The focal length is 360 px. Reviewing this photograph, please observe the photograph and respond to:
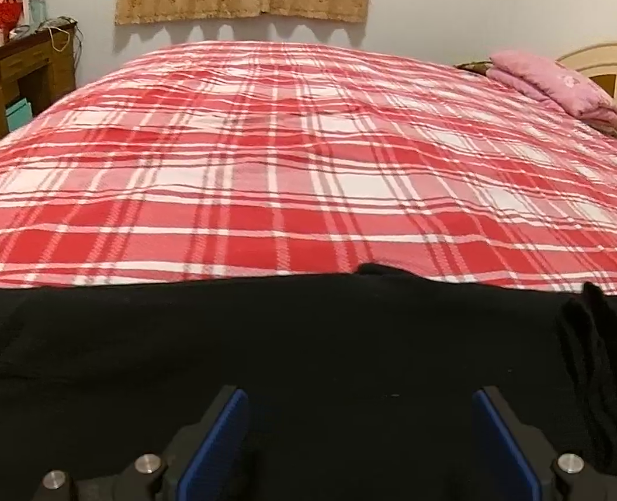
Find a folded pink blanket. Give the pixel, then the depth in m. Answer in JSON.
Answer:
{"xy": [555, 88], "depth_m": 1.047}

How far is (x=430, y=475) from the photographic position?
0.399ft

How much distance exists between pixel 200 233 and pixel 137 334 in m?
0.105

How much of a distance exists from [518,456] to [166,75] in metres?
0.717

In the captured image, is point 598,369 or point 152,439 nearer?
point 152,439

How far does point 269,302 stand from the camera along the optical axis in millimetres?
170

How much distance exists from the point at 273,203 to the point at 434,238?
12.7 centimetres

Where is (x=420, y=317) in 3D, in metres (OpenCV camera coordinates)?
(0.060, 0.036, 0.182)

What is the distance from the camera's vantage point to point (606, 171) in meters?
0.569

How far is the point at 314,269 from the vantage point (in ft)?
0.731

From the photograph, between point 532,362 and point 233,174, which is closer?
point 532,362

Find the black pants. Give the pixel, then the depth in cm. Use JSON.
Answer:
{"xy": [308, 383], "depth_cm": 14.8}

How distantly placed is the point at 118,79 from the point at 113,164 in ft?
1.292

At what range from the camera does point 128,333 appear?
142mm

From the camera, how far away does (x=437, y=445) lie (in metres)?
0.132

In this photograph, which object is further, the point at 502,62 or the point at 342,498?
the point at 502,62

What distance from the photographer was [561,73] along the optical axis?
1.058 metres

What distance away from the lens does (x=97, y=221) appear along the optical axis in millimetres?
231

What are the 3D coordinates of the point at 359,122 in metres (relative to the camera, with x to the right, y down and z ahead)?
(0.063, -0.171, 0.451)
